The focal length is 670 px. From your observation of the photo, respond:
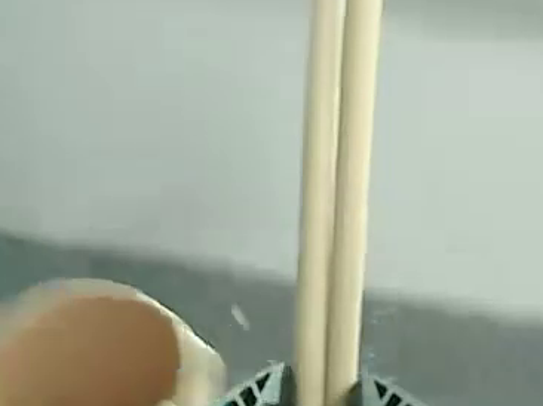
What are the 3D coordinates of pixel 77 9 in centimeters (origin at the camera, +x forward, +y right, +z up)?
(44.2, -11.6, 11.7)

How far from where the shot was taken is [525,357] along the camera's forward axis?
43.6 centimetres

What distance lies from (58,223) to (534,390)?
383mm

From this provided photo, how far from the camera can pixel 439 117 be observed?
16.45 inches

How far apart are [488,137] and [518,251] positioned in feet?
0.316

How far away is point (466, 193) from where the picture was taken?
17.54 inches

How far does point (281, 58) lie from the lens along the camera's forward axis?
423 millimetres

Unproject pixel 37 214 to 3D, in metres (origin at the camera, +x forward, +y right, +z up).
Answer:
(0.561, -0.182, -0.010)

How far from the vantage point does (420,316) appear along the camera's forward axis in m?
0.469

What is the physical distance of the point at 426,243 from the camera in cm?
47.7

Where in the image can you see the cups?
(74, 394)

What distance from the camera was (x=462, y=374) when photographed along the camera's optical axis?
427mm

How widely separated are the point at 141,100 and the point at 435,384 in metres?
0.272

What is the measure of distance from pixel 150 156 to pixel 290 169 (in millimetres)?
101

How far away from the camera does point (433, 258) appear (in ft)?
1.583
